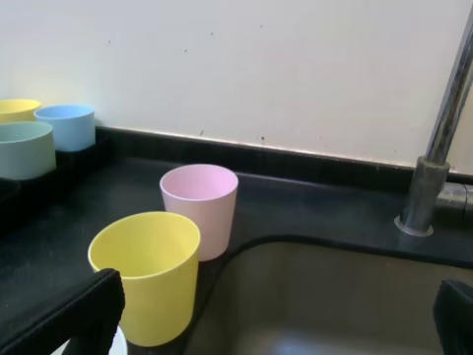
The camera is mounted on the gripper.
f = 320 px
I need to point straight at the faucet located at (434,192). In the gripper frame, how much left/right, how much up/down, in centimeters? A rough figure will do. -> Right 17 centimeters, down 12 centimeters.
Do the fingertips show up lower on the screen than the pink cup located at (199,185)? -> Yes.
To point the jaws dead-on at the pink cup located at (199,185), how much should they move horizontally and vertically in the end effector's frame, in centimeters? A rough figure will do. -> Left 10 centimeters, down 10 centimeters.
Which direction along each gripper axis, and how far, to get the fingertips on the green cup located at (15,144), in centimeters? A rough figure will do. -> Left 31 centimeters, down 6 centimeters, forward 26 centimeters.
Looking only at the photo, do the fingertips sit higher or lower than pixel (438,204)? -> Lower.
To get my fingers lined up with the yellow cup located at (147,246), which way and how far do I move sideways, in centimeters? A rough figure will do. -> Left 12 centimeters.
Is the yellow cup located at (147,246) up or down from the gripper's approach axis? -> Down.
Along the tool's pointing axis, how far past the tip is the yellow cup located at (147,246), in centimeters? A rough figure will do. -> 14 centimeters.
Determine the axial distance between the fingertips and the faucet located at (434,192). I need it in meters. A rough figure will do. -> 0.26 meters.
